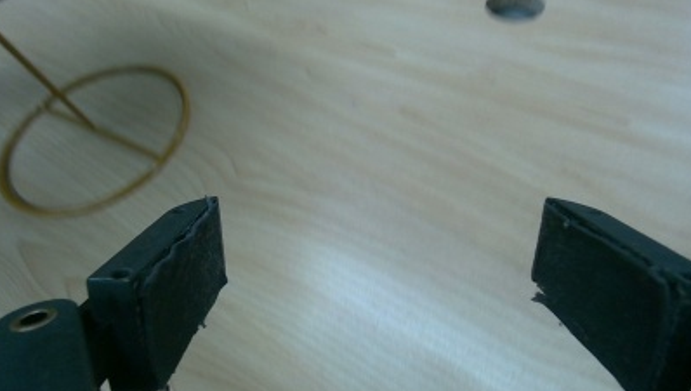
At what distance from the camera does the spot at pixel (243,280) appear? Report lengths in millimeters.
237 millimeters
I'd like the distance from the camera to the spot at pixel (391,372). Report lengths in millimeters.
198 millimeters
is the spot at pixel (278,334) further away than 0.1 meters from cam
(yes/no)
yes
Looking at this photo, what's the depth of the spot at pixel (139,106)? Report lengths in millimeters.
338 millimeters
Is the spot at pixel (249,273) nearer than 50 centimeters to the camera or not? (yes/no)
yes
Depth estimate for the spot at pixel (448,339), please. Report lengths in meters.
0.203 meters
